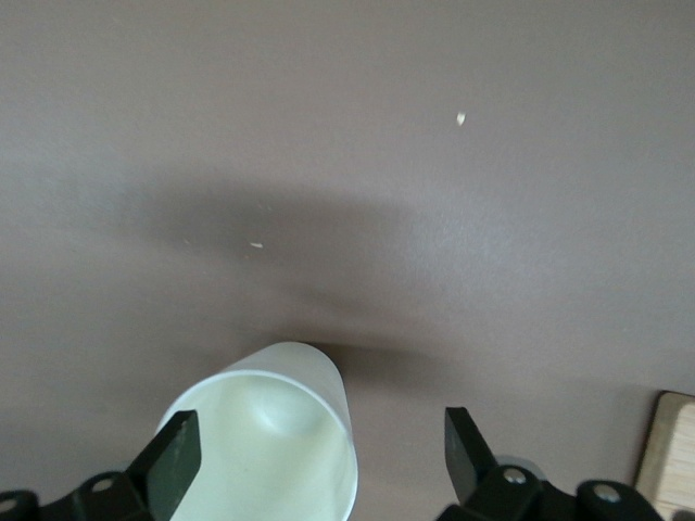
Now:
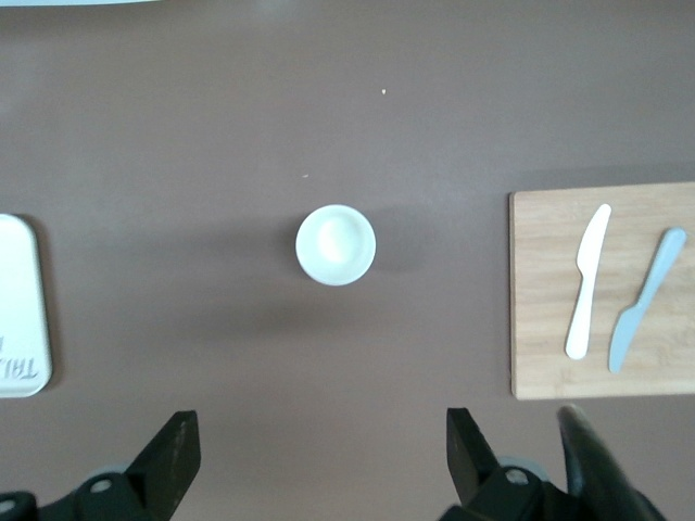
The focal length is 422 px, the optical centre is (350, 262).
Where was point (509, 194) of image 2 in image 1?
[661, 394]
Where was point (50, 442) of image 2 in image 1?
out of view
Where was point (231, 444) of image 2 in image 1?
out of view
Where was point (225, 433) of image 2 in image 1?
out of view
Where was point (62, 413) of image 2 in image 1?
out of view
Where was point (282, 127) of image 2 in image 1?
[240, 138]
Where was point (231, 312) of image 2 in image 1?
[48, 467]
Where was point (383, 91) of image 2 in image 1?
[461, 122]
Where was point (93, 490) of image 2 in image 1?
on the gripper
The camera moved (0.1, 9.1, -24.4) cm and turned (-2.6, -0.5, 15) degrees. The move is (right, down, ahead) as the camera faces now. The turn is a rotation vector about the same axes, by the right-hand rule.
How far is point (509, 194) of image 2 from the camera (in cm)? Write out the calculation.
Match in image 1: (661, 394)
Lens distortion: small
With the camera's turn undone = (661, 394) rotated by (2.6, 0.5, -15) degrees = (685, 290)
Disparity in x = 685 - 509 = 176 px
Pixels from centre = 685 - 350 = 335 px
Depth = (focal length * move right - pixels from centre * move ahead) / disparity = (422 * 0.1 - 335 * (-24.4)) / 176 = (42.2 - (-8174)) / 176 = 8216.2 / 176 = 46.7 cm
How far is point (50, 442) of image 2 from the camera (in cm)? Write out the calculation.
Match in image 1: out of view, so can't triangulate
Estimated depth ≈ 51.9 cm
